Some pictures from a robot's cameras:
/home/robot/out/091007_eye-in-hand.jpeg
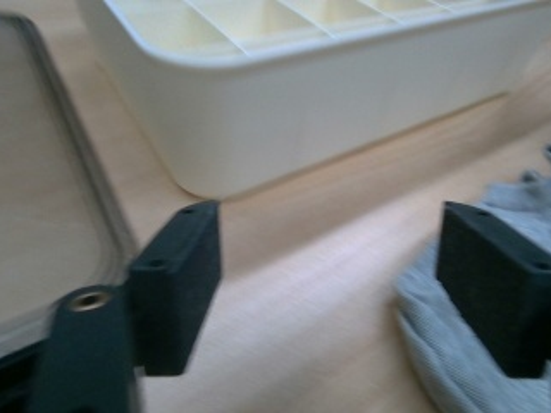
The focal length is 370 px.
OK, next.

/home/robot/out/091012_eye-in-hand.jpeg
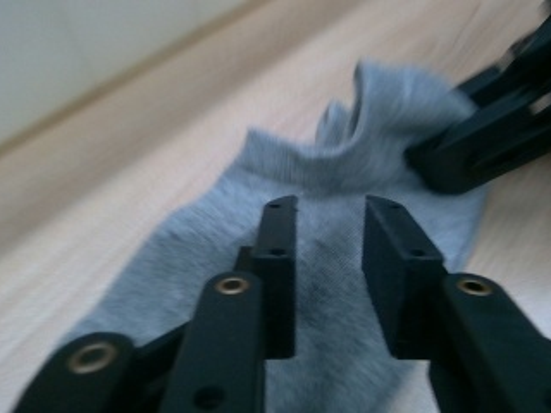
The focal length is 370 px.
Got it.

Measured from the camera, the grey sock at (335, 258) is 10.8 centimetres away.
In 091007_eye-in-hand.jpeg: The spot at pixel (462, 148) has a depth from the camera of 23.3 centimetres.
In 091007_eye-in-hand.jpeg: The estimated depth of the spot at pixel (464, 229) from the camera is 8.6 centimetres.
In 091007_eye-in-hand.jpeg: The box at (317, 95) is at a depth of 16.4 centimetres.
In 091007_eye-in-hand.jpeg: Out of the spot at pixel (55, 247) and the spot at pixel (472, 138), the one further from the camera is the spot at pixel (472, 138).
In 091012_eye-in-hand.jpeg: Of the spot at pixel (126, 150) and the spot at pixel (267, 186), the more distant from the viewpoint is the spot at pixel (126, 150).
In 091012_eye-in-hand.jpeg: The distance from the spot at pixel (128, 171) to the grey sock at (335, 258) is 8.6 centimetres.
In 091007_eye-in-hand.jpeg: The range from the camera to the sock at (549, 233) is 17.9 centimetres.
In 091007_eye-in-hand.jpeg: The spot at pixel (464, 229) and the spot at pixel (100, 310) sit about 7.9 centimetres from each other.
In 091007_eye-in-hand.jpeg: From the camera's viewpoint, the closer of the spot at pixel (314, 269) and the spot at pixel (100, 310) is the spot at pixel (100, 310).
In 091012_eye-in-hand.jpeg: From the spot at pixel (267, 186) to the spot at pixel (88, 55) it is 8.9 centimetres.
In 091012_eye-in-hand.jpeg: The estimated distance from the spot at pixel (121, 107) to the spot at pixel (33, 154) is 3.8 centimetres.
